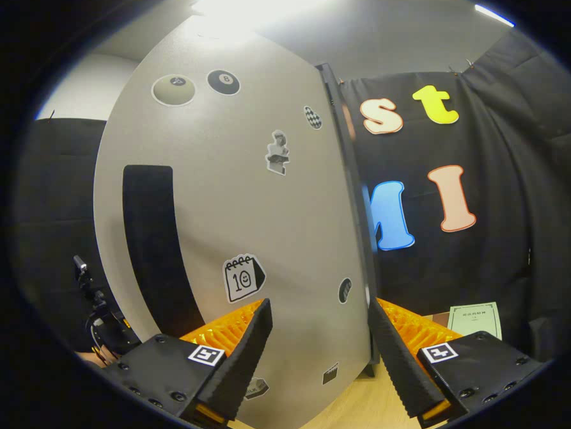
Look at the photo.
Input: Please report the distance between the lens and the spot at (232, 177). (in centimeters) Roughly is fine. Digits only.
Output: 18
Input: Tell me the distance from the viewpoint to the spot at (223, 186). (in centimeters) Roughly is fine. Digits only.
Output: 18
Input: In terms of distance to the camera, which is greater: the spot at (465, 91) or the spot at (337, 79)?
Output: spot at (337, 79)
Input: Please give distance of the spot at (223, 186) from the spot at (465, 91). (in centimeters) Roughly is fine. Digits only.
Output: 107
